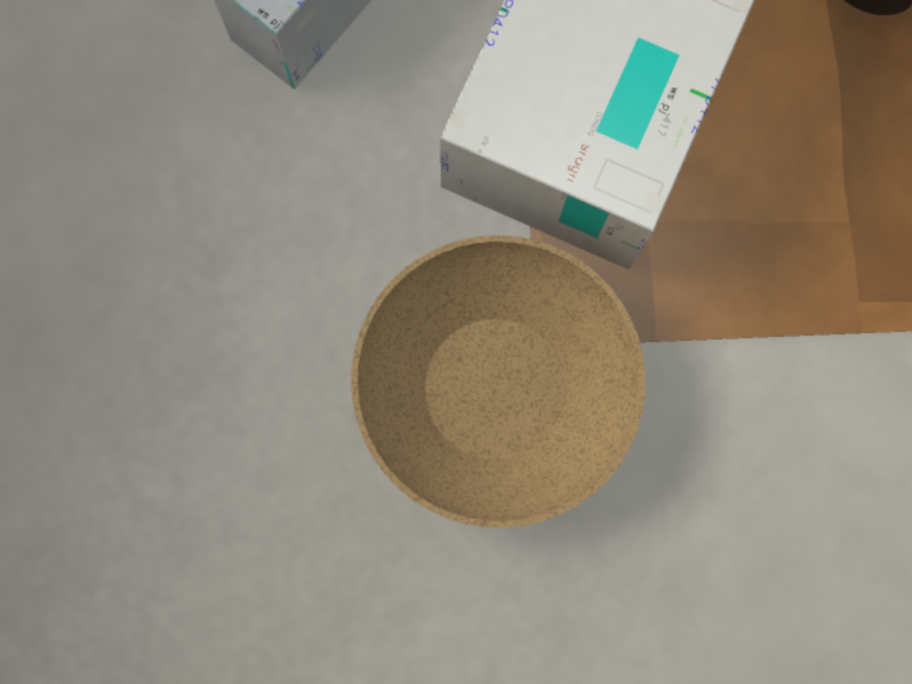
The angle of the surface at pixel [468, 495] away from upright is 41 deg.
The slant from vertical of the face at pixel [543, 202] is 0 deg.
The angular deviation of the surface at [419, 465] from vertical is 42 deg.
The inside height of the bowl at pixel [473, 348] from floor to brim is 4.1 cm.
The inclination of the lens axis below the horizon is 81 deg.
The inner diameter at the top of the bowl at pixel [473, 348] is 14.6 cm.
